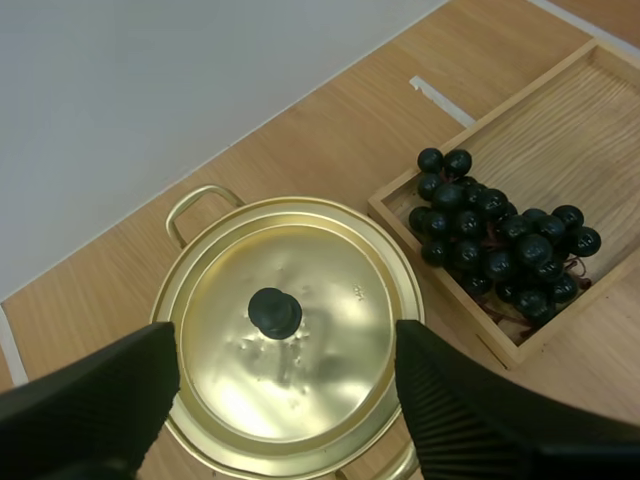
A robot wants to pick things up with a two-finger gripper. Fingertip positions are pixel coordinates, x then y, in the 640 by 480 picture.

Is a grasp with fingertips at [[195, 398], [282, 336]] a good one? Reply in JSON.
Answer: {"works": false, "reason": "finger_hits_object"}

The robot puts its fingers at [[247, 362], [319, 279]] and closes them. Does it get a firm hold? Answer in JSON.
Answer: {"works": true}

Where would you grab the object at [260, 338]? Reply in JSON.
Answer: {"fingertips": [[244, 289], [310, 350]]}

